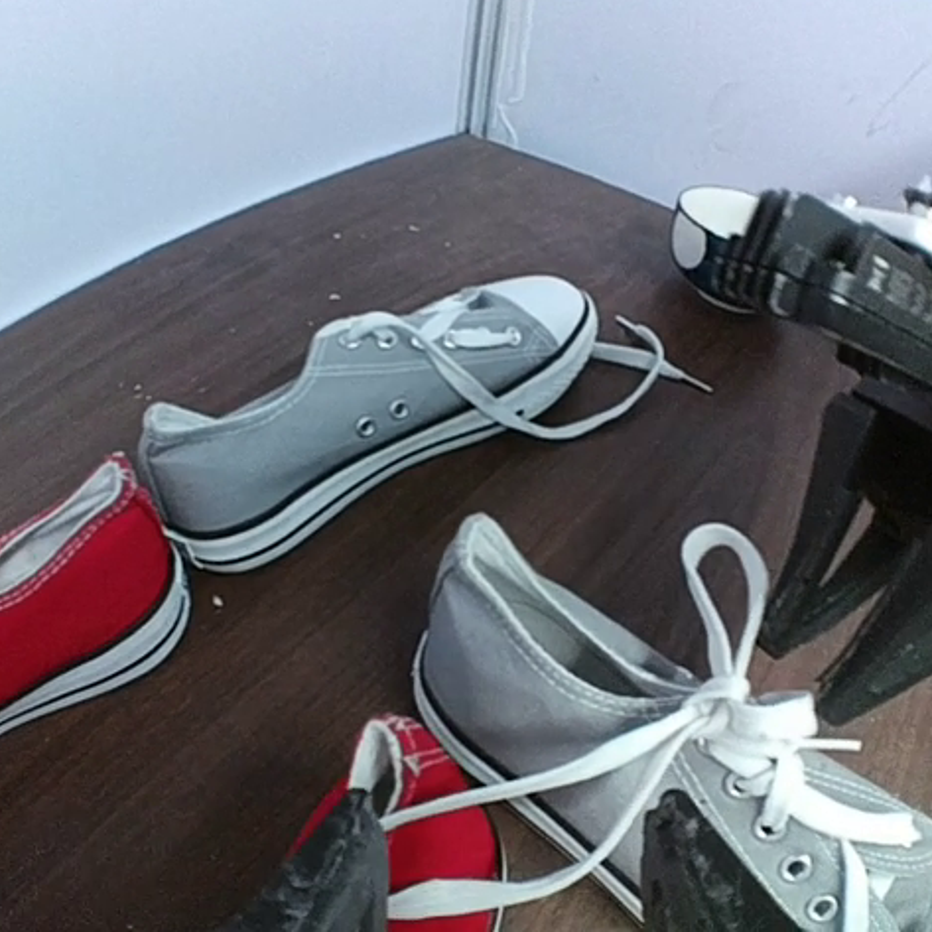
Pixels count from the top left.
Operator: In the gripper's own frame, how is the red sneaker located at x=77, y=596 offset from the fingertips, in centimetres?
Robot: left 14.4, then down 2.5, then forward 8.8
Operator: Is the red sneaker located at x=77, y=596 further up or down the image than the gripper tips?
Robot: up
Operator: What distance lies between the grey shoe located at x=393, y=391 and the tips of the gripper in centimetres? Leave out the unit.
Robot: 20.5
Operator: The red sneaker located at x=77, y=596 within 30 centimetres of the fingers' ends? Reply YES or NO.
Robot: YES
